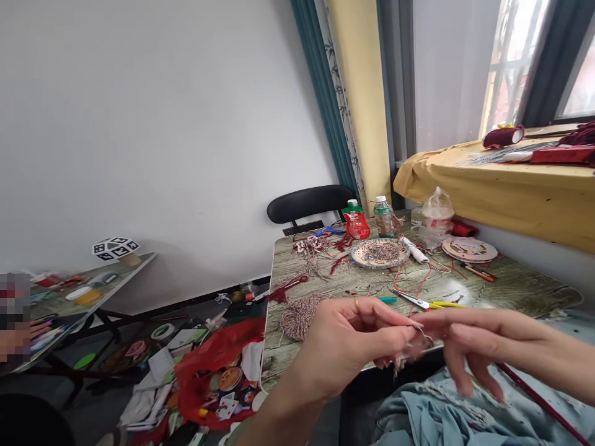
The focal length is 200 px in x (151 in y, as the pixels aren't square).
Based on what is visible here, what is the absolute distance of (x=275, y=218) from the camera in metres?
1.04

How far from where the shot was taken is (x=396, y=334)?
5.09 inches

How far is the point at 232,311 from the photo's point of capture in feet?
4.27

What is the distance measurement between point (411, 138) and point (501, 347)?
2.720 feet

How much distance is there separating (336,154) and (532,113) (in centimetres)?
83.9

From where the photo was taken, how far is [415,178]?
0.69 meters

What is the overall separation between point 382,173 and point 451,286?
609 mm

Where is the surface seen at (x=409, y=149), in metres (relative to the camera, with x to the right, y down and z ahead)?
(0.443, -0.389, 0.707)

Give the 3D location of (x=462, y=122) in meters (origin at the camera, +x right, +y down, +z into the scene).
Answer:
(0.613, -0.504, 0.634)

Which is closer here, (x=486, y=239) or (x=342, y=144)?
(x=486, y=239)

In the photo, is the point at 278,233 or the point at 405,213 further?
the point at 278,233

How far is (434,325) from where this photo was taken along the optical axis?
0.477 feet

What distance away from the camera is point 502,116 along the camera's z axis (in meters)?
0.81

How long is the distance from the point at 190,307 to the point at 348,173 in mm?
1634

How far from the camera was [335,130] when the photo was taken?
85.7 centimetres

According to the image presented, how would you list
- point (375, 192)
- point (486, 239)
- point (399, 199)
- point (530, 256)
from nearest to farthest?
point (530, 256) < point (486, 239) < point (375, 192) < point (399, 199)

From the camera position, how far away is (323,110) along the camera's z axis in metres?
0.84

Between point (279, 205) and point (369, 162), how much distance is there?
0.50 metres

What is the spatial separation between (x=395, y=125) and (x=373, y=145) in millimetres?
148

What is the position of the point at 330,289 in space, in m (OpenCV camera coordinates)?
(0.097, 0.250, 0.548)

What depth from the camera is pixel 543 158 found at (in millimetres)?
339

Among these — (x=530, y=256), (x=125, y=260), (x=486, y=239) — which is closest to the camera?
(x=530, y=256)

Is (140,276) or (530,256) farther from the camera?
(140,276)
